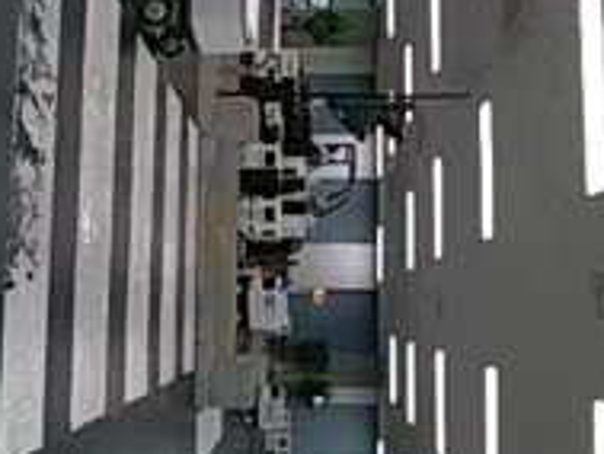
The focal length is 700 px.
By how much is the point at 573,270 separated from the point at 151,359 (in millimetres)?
2736

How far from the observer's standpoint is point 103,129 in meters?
3.482

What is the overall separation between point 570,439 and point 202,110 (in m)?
4.037

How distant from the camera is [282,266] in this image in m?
10.004

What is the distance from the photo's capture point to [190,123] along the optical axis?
238.73 inches

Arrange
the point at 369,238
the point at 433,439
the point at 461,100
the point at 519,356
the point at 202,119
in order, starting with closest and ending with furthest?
the point at 519,356 → the point at 202,119 → the point at 461,100 → the point at 433,439 → the point at 369,238

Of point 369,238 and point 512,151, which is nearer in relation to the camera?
point 512,151

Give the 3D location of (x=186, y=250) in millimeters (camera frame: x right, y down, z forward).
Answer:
(-1010, 208, 5951)

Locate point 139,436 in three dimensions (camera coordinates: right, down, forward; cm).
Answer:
(-102.3, 131.1, 422.0)

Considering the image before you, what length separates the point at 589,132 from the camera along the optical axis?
422.9 cm

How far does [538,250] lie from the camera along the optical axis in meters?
5.215

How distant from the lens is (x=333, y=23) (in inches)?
562.20

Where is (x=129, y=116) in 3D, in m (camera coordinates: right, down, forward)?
(-1.013, -0.644, 3.970)

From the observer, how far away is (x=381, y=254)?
1366.8 cm

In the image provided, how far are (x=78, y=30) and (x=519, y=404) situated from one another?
4267 millimetres

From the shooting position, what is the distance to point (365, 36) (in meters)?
14.256

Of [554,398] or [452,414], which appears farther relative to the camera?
[452,414]

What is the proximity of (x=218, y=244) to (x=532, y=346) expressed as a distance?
129.23 inches

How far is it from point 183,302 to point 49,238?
305.0cm

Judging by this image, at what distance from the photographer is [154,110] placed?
4.683 m

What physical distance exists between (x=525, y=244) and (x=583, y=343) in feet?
4.123

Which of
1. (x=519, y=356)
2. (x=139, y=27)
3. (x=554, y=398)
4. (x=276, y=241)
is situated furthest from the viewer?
(x=276, y=241)

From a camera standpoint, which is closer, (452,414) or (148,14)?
(148,14)
